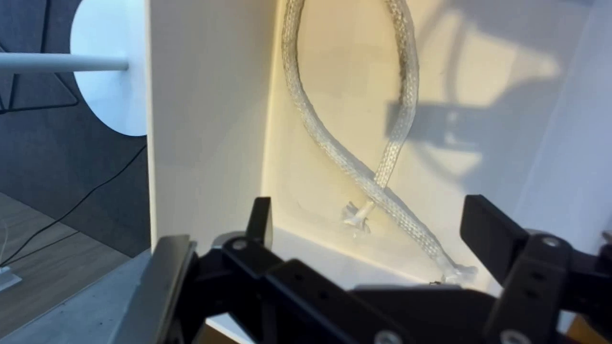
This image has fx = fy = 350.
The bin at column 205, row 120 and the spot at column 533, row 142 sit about 0.294 m from each other.
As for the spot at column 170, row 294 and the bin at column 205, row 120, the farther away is the bin at column 205, row 120.
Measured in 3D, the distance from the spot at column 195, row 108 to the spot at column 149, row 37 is 0.074 m.
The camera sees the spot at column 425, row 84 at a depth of 0.322 m.
